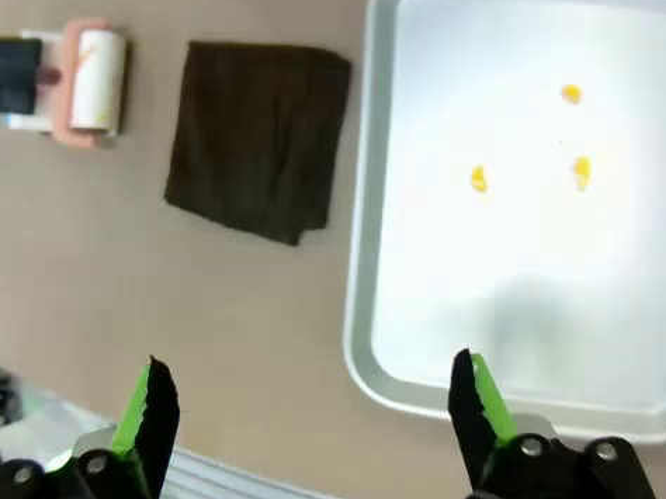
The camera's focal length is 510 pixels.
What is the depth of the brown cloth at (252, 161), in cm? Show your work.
Physical size ≈ 16.6 cm
Edge pixels: (241, 229), (272, 46)
Size in the image = √((272 − 241)² + (229 − 46)²) = 186 px
Distance from the camera = focal length × physical size ÷ size in the image = 510 × 16.6 ÷ 186 = 45.5 cm
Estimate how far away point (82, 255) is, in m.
0.559
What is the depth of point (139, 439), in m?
0.105
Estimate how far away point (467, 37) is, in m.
0.372
